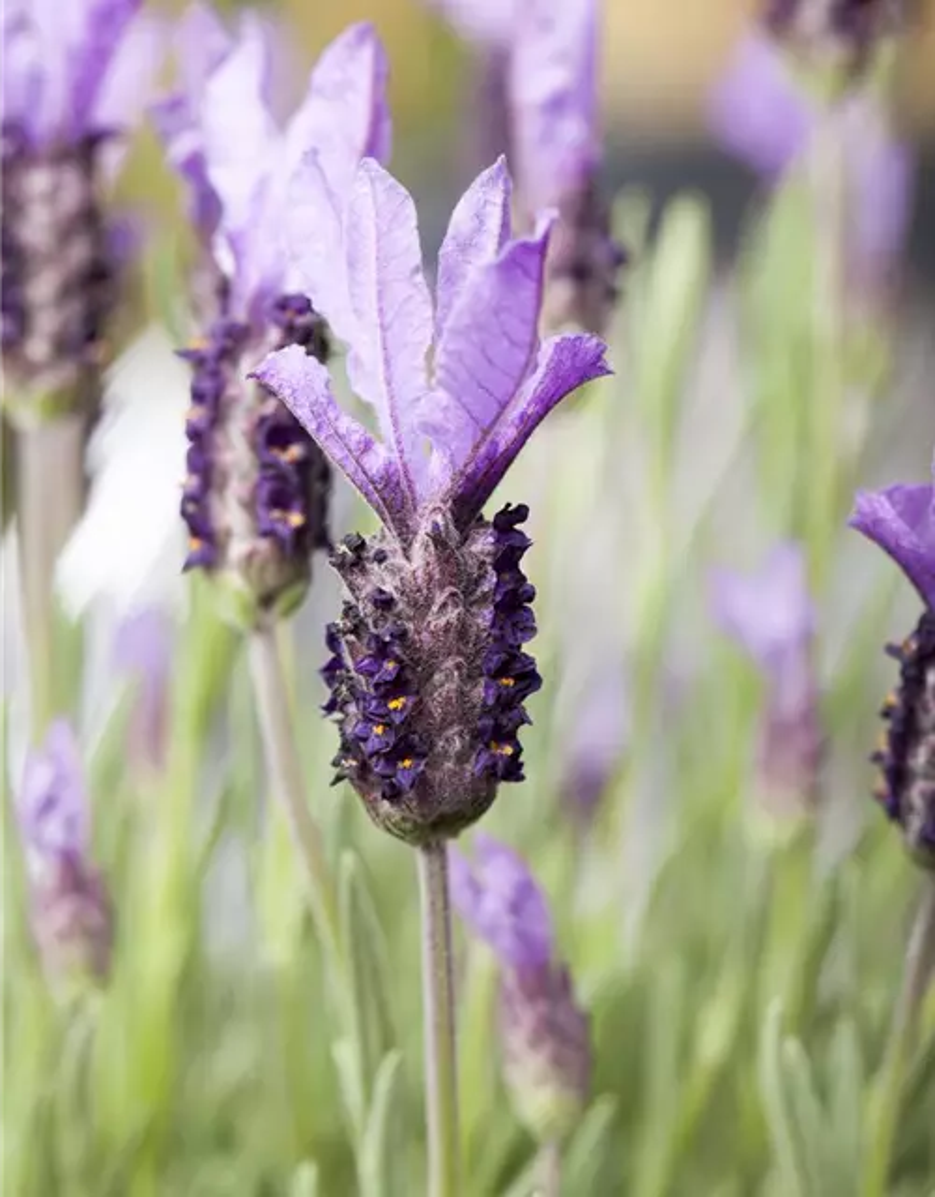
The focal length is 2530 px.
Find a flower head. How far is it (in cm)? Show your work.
Position in the image: (431, 487)
Endpoints: (380, 167), (436, 835)
Size in the image = √((436 - 380)² + (835 - 167)²) = 670 px
Actual size ≈ 5.0 cm
Distance = focal length × actual size / size in the image = 2530 × 5.0 / 670 = 18.9 cm
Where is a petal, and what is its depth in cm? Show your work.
Position in the image: (388, 313)
Endpoints: (373, 159), (414, 504)
Size in the image = √((414 - 373)² + (504 - 159)²) = 347 px
Actual size ≈ 2.5 cm
Distance = focal length × actual size / size in the image = 2530 × 2.5 / 347 = 18.2 cm
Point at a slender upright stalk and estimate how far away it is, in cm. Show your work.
Position in the image: (290, 782)
Endpoints: (257, 629), (343, 973)
Size in the image = √((343 - 257)² + (973 - 629)²) = 355 px
Actual size ≈ 3.2 cm
Distance = focal length × actual size / size in the image = 2530 × 3.2 / 355 = 22.8 cm
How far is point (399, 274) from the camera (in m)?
0.185
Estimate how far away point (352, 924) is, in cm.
22.4
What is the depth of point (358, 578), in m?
0.193
